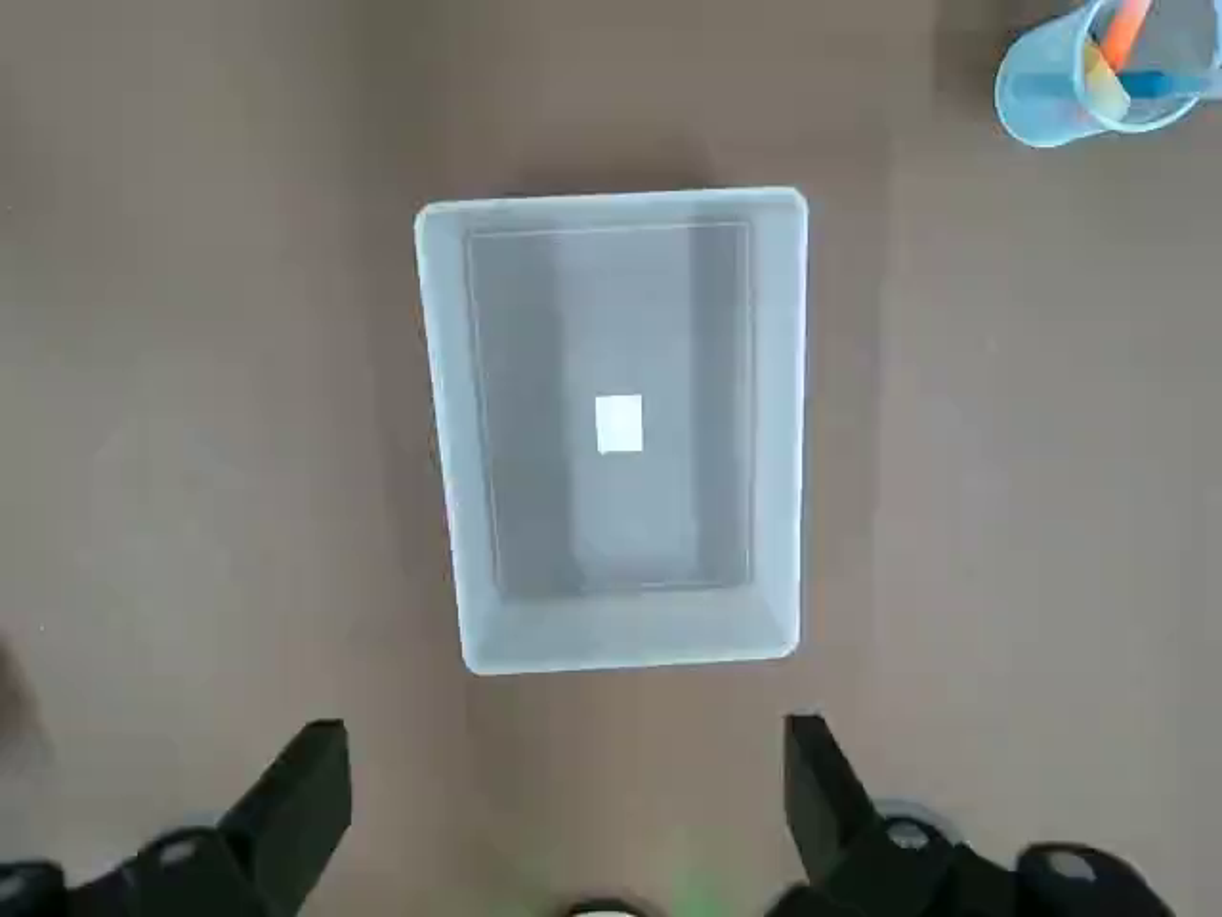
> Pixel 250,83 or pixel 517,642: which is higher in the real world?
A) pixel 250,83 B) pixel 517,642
B
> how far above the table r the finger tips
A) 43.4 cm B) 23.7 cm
A
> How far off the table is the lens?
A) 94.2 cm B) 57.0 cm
B
